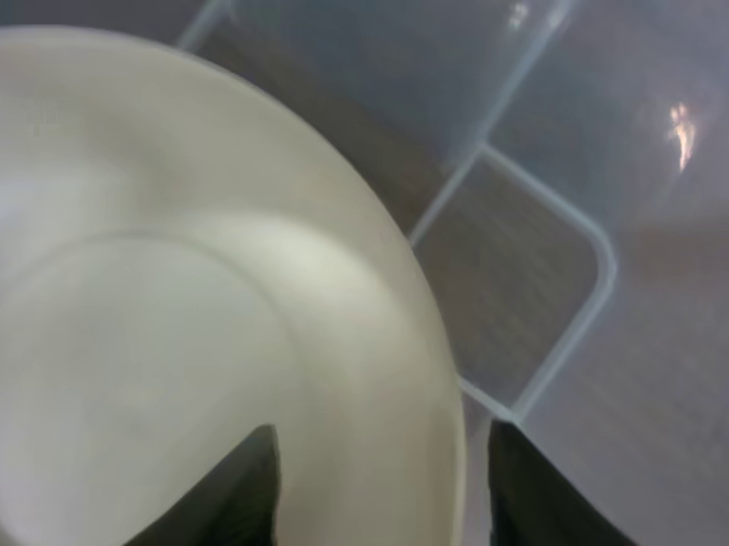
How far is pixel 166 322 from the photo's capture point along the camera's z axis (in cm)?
16.4

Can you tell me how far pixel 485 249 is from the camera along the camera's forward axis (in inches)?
6.98

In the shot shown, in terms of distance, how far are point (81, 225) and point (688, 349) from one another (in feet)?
0.723

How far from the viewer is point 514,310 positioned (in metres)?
0.178

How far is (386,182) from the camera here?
17.7 centimetres

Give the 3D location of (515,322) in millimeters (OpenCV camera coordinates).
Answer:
(55, 18, 179)

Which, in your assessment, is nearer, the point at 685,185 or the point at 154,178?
the point at 154,178

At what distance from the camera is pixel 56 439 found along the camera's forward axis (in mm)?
163

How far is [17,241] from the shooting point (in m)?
0.159

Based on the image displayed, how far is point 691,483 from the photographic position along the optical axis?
0.182 metres

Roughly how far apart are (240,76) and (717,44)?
182 mm

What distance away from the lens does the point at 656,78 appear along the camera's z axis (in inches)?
7.28

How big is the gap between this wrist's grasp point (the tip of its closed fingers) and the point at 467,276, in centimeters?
9.5

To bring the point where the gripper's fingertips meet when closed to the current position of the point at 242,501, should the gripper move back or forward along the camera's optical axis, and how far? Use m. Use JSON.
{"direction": "back", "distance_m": 0.023}

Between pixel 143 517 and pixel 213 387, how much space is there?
5.0 centimetres

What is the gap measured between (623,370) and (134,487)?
17.8cm

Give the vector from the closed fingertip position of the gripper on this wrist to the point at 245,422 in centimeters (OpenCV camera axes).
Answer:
(-4.0, 1.5, 6.7)

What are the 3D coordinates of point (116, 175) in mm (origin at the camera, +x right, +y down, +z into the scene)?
(-75, -30, 150)

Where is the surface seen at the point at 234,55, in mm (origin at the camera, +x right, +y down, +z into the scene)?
(-46, -78, 176)

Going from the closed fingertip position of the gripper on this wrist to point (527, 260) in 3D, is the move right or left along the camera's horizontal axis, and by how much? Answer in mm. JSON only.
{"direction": "right", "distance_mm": 58}

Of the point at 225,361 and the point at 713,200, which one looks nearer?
the point at 225,361

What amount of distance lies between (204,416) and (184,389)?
0.011 m

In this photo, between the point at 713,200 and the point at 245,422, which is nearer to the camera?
the point at 245,422

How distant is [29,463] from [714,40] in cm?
29.0

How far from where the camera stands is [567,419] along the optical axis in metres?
0.181
